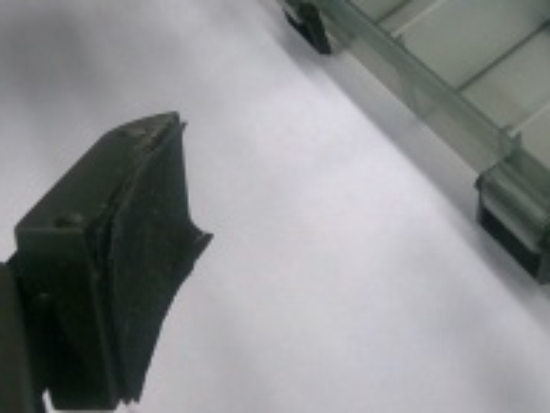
(1) Estimate how far from the lens point [249, 112] is.
(a) 131 mm
(b) 427 mm
(c) 237 mm
(d) 770 mm
Solution: c
(2) Okay, point [448, 21] versus point [123, 340]: which one's closer to the camera?
(a) point [448, 21]
(b) point [123, 340]
Solution: b
(3) Let me know the depth of point [468, 303].
(a) 172 mm
(b) 553 mm
(c) 374 mm
(d) 254 mm
Solution: a
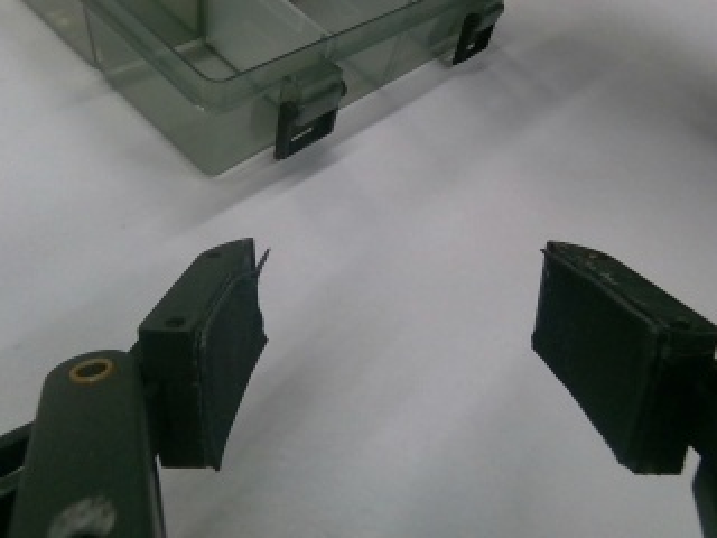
(4) Estimate how far from the lens point [326, 471] is.
(a) 128 mm
(b) 71 mm
(c) 230 mm
(d) 40 mm
Solution: a
(5) Okay, point [677, 252] versus point [211, 124]: which one's closer to the camera?
(a) point [677, 252]
(b) point [211, 124]
Solution: b
(6) Let me know the depth of point [476, 252].
(a) 184 mm
(b) 321 mm
Solution: a
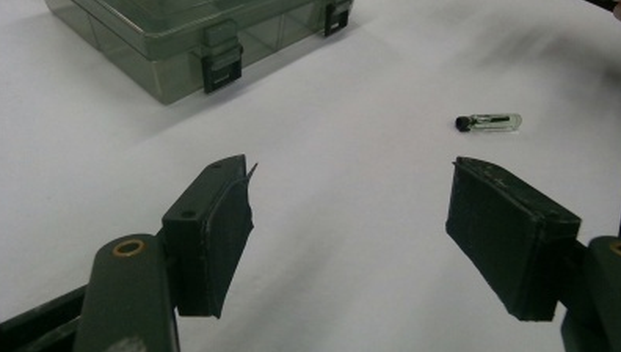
(7) Estimate how far from the lens point [367, 18] is.
(a) 2838 mm
(b) 651 mm
(c) 312 mm
(d) 1360 mm
Solution: c
(8) Okay, point [427, 172] versus point [490, 227]: which one's closer to the camera?
(a) point [427, 172]
(b) point [490, 227]
Solution: b
(9) Let me know the depth of point [295, 299].
(a) 145 mm
(b) 63 mm
(c) 95 mm
Solution: a
